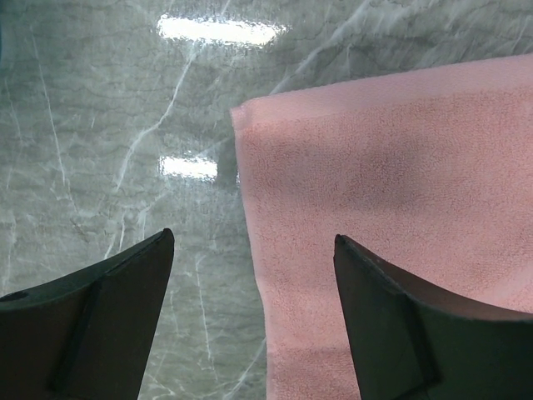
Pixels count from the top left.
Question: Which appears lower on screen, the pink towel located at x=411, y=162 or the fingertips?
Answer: The fingertips.

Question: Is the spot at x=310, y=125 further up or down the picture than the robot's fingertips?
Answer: Up.

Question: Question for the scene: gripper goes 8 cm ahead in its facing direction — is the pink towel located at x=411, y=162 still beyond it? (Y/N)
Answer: N.

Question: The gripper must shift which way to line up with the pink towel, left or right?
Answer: Right.

